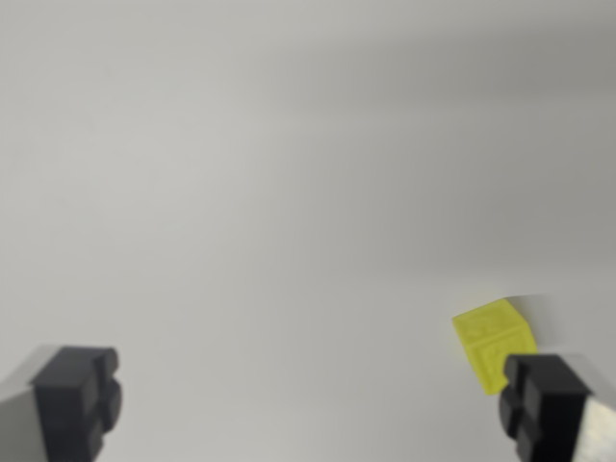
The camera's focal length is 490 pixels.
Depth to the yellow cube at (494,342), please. Around 16.5 inches.
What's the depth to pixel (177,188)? Around 17.3 inches.
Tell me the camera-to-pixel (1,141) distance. Around 17.0 inches.
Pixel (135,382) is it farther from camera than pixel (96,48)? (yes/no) Yes.
